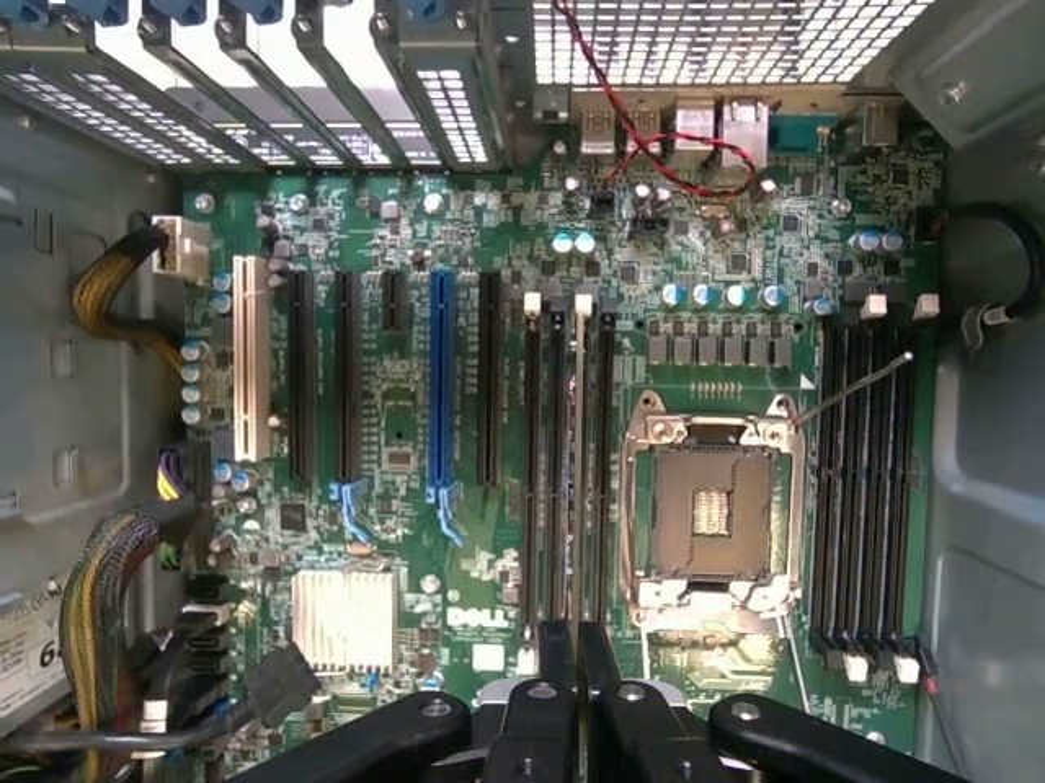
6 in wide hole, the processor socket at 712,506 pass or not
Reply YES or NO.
YES.

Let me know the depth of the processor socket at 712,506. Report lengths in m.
0.28 m.

